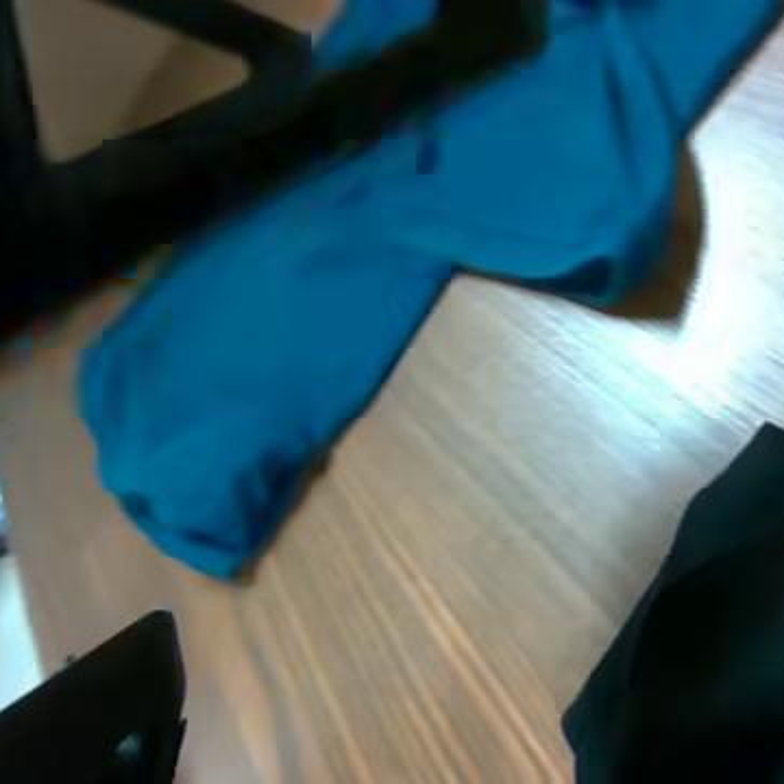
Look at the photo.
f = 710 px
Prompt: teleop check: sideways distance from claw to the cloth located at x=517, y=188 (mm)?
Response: Best guess: 33mm to the right.

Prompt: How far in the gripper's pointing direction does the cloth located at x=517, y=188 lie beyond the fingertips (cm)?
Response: About 26.9cm, forward only.

